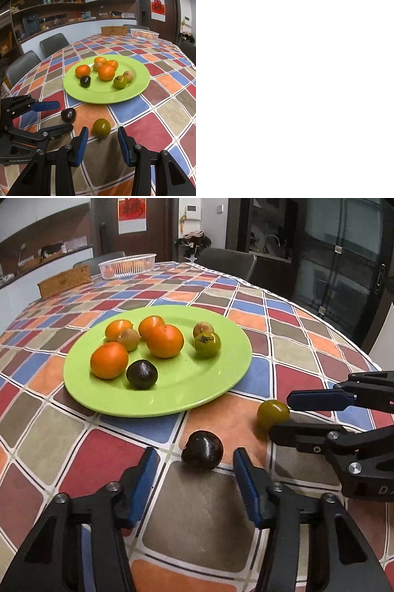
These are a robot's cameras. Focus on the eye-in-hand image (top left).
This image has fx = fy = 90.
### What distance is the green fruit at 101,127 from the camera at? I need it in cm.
around 12.1 centimeters

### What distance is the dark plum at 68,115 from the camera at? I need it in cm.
around 14.8 centimeters

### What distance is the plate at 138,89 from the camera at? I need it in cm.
around 16.8 centimeters

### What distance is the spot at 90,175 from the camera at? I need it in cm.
around 9.5 centimeters

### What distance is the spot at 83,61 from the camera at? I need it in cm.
around 28.9 centimeters

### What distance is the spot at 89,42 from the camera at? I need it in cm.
around 60.9 centimeters

